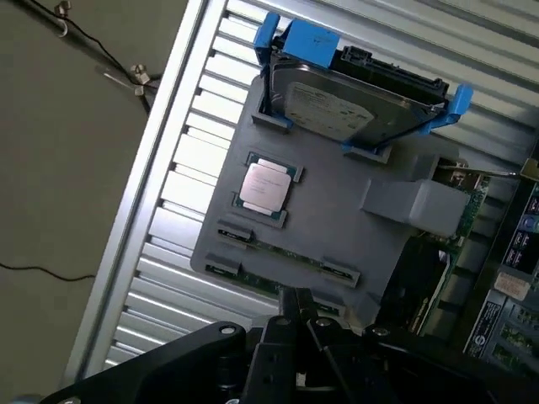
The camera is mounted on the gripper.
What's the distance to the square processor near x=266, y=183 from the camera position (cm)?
31.6 cm.
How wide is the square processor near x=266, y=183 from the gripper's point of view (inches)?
1.7 in.
